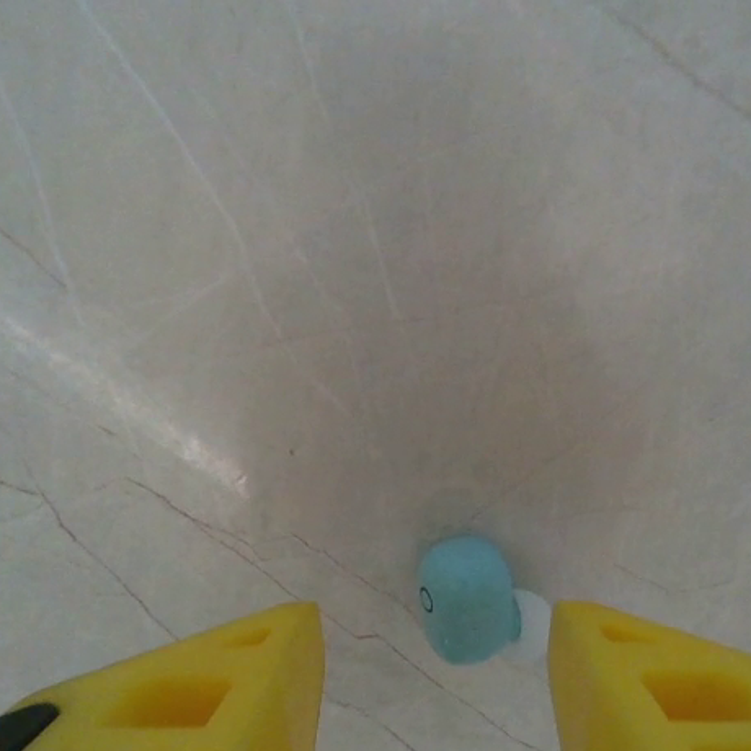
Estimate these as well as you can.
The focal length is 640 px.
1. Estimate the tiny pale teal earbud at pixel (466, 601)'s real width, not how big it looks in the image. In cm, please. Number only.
1.5
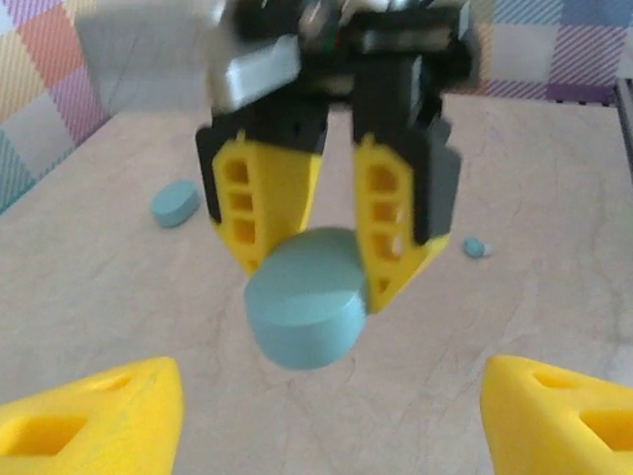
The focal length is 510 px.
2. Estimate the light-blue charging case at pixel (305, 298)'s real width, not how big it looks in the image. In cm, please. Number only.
4.0
